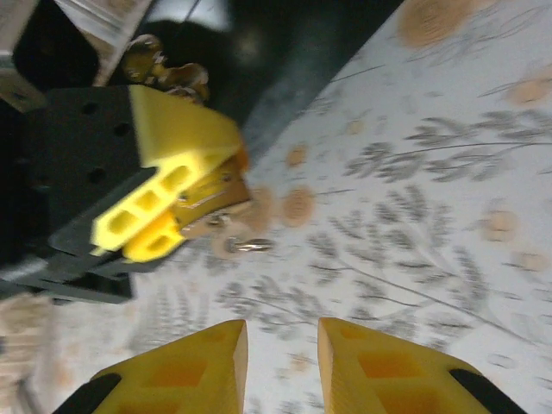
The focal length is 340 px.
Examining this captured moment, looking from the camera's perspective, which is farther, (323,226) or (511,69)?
(323,226)

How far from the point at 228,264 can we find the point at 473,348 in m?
0.177

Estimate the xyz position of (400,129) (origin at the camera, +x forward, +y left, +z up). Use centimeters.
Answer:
(19.0, -6.9, 4.3)

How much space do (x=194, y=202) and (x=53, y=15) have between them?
115mm

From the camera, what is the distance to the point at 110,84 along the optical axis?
154mm

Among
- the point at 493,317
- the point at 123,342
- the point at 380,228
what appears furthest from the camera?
the point at 123,342

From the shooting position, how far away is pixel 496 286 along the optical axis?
0.464 ft

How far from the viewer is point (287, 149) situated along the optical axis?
0.250 meters

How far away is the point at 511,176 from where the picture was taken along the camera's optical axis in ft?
0.481

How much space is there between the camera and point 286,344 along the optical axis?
21.0 cm

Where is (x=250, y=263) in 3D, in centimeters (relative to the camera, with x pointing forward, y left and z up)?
(25.0, 2.1, -4.2)

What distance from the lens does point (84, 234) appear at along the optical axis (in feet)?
0.347

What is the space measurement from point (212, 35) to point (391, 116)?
108mm

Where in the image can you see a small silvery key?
(248, 247)

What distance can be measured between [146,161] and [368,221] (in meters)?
0.128

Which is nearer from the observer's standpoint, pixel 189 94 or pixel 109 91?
pixel 109 91

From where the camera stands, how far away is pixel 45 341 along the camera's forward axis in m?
0.553

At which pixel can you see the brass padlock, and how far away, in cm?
[210,194], 12.0 cm

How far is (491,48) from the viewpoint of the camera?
0.540ft
